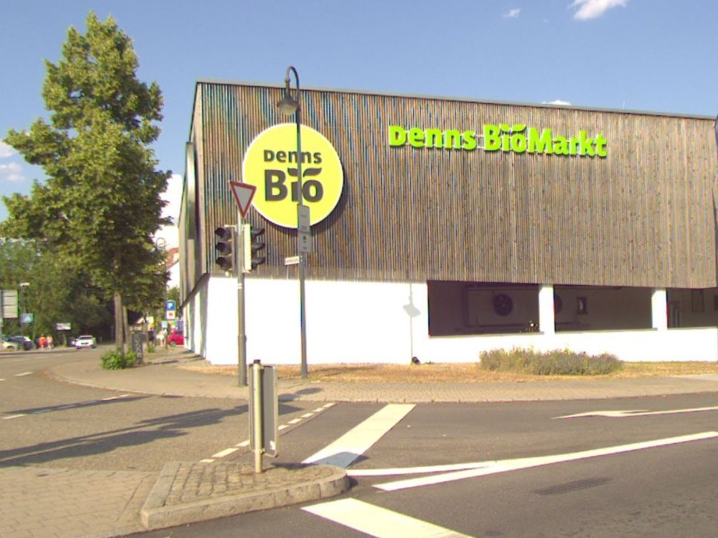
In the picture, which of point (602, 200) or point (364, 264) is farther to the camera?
point (602, 200)

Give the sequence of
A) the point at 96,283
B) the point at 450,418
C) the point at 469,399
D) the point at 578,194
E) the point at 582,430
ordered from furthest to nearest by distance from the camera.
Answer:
1. the point at 578,194
2. the point at 96,283
3. the point at 469,399
4. the point at 450,418
5. the point at 582,430

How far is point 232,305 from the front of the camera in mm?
21939

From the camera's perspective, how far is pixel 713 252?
2632 centimetres

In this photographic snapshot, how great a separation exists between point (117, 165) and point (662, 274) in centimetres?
1817

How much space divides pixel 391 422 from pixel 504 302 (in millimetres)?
20126

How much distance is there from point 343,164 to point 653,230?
1132 centimetres

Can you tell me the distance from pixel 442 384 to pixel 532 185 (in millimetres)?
11294

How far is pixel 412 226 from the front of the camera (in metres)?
23.5

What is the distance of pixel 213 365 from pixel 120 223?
453cm

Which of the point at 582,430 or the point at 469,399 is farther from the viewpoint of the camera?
the point at 469,399

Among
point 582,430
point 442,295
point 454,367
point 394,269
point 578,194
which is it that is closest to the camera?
point 582,430

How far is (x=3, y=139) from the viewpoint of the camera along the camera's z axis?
70.2 feet

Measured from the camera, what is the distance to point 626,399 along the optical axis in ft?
44.0

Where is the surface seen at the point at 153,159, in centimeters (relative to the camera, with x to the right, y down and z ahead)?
(-553, -284, 2070)

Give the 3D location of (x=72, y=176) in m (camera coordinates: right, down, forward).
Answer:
(-7.76, -2.38, 20.94)

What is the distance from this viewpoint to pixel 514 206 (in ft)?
80.2

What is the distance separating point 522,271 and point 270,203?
28.1 ft

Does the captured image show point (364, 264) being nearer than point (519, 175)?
Yes

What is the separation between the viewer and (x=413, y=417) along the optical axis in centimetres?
1116

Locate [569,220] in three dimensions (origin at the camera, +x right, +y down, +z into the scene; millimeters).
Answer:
(7154, -1587, 24973)

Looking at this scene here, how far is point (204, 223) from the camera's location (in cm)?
2189

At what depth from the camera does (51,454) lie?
319 inches
